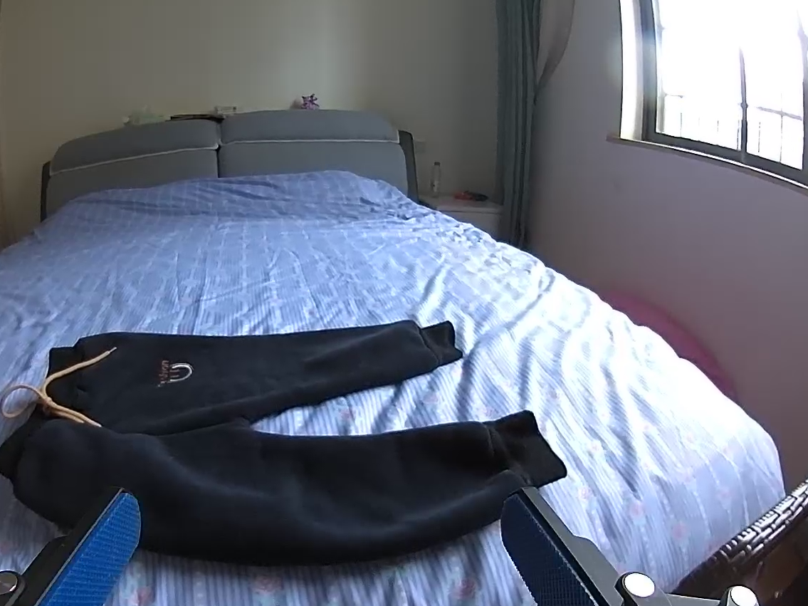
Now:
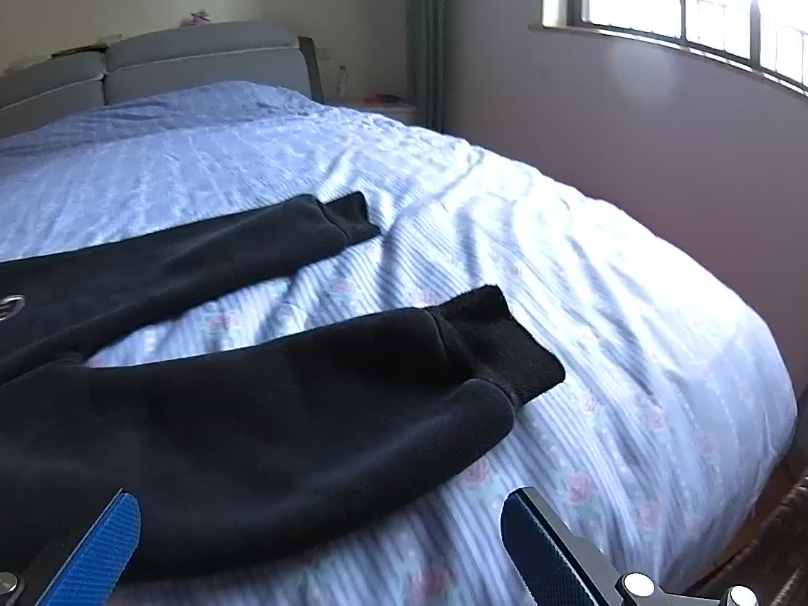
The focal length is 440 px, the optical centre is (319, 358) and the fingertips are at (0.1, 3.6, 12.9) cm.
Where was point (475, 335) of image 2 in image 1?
[513, 443]
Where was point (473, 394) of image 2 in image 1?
[505, 479]
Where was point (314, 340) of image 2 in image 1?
[412, 436]
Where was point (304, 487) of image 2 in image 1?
[399, 520]
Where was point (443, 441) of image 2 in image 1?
[483, 504]
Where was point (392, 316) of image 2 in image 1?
[463, 426]
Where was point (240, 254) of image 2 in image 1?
[362, 364]
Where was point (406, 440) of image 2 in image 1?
[461, 502]
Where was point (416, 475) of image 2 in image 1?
[464, 522]
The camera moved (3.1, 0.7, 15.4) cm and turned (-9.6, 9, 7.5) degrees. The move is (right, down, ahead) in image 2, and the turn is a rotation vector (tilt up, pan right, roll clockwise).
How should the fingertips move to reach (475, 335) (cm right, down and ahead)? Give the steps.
Same point in image 1: (513, 443)
Lens distortion: too large to triangulate
Estimated depth ~ 24.1 cm
Right of the camera ~ 8.9 cm
Down from the camera ~ -1.3 cm
From the fingertips = (right, down, depth) - fingertips = (8.9, -1.3, 24.1) - (0.1, 3.6, 12.9) = (8.8, -4.9, 11.2) cm
Would closing now pinch that exact spot? no
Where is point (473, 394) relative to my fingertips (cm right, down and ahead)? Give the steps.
Same point in image 1: (505, 479)
Lens distortion: too large to triangulate
Estimated depth ~ 20.9 cm
Right of the camera ~ 7.6 cm
Down from the camera ~ 1.8 cm
From the fingertips = (right, down, depth) - fingertips = (7.6, 1.8, 20.9) - (0.1, 3.6, 12.9) = (7.5, -1.8, 8.0) cm
Would closing now pinch that exact spot? no
